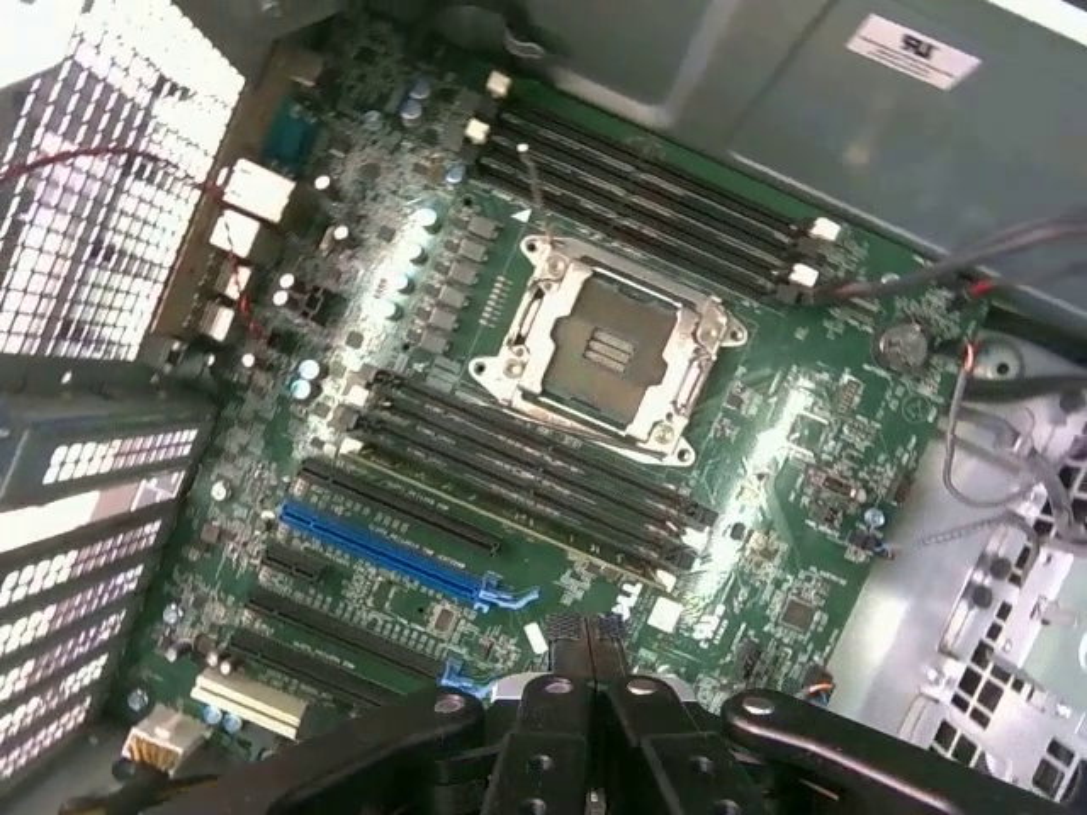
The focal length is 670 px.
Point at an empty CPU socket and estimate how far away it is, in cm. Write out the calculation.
Location: (595, 347)
Edge pixels: (518, 312), (701, 389)
Apparent size = √((701 − 518)² + (389 − 312)²) = 199 px
Actual size ≈ 8.3 cm
Distance = focal length × actual size ÷ apparent size = 670 × 8.3 ÷ 199 = 27.9 cm
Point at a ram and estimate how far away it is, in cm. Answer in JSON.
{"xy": [512, 501], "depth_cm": 28.6}
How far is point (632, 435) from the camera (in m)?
0.283
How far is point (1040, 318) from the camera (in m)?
0.297
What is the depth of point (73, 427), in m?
0.196
